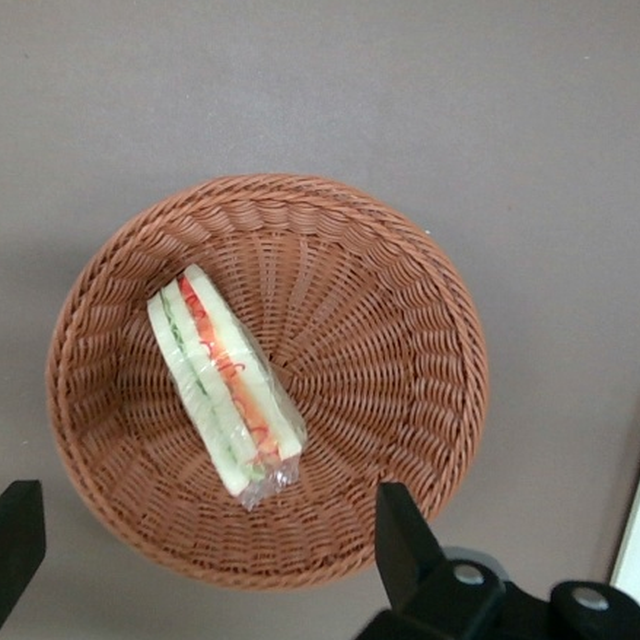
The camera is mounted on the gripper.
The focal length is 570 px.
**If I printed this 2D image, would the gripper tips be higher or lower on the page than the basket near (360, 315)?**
The gripper tips are lower in the 2D image.

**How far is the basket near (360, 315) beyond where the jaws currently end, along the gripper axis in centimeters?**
About 24.6cm.

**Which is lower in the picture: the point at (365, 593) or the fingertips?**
The point at (365, 593) is lower in the picture.

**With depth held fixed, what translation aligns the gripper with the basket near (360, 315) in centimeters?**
8.8cm to the right and 0.7cm up should do it.

